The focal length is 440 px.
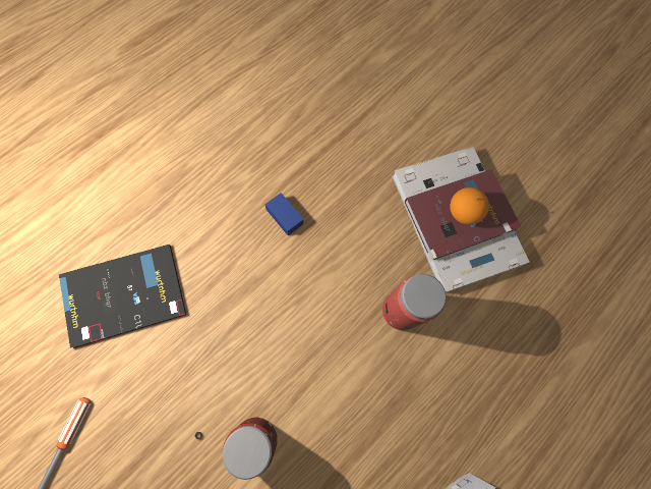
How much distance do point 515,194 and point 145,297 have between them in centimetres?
69.2

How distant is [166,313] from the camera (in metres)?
0.729

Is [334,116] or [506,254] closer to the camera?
[506,254]

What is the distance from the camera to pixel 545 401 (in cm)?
73.4

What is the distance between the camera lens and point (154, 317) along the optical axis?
0.726 meters

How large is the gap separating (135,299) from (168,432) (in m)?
0.218

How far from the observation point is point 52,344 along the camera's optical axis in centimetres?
71.5

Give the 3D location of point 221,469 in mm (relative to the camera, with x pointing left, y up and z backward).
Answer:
(160, -343, -677)

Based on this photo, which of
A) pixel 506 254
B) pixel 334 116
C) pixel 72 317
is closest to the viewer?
pixel 72 317

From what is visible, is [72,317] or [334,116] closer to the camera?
[72,317]

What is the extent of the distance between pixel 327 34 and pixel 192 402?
0.754m

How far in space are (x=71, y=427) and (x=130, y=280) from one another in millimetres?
234

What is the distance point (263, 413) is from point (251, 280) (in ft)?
0.709

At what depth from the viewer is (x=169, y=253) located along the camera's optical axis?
0.758 metres

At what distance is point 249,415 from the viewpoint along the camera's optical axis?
702 millimetres

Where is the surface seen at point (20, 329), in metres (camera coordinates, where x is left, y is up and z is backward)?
(0.495, -0.138, -0.719)

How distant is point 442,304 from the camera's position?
0.620 metres

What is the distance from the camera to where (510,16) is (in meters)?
0.963

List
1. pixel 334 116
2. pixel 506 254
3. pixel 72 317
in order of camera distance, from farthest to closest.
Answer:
1. pixel 334 116
2. pixel 506 254
3. pixel 72 317

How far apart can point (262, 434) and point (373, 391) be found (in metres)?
0.213

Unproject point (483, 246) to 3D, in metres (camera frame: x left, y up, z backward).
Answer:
(-0.279, -0.003, -0.780)

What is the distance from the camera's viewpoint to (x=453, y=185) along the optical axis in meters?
0.791
